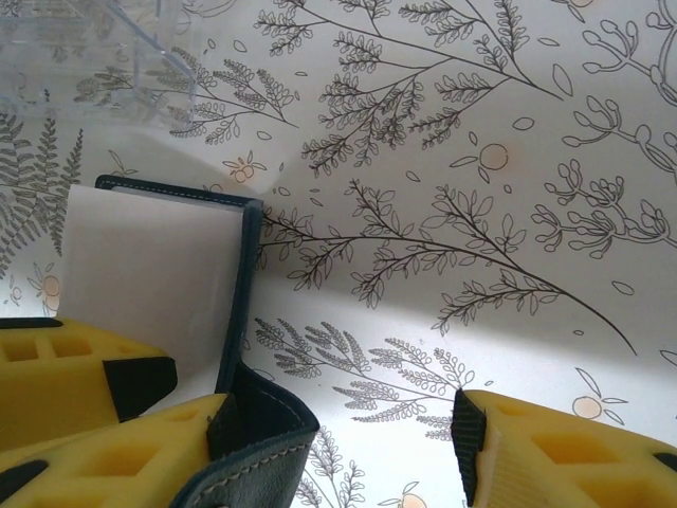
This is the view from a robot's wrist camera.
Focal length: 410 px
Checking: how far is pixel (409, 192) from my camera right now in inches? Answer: 5.8 inches
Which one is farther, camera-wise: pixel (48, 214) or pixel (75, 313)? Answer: Pixel (48, 214)
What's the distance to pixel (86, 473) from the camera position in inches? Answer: 2.5 inches
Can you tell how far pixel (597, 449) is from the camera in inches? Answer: 2.6 inches
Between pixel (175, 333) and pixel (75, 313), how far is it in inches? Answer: 1.5 inches
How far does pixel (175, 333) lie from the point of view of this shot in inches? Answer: 6.0 inches
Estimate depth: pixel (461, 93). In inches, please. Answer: 5.5 inches
